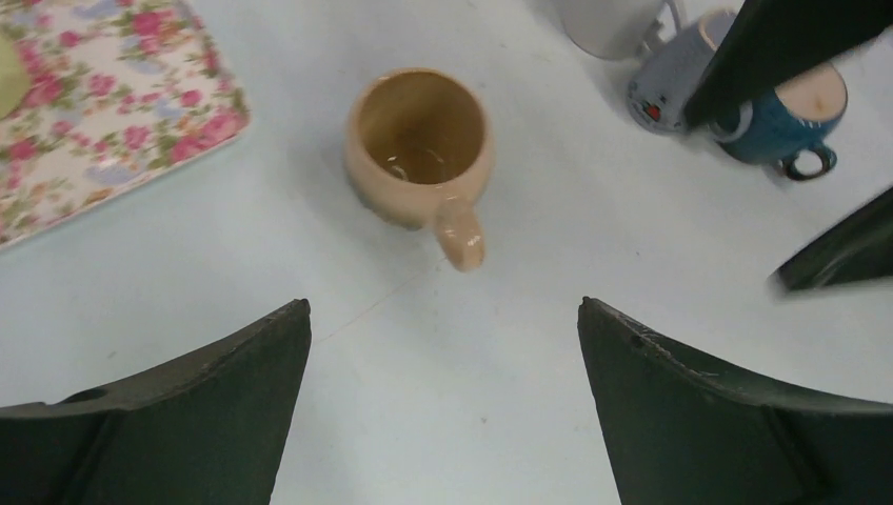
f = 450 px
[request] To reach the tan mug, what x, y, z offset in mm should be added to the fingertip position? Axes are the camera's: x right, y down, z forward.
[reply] (-22, -93, 211)
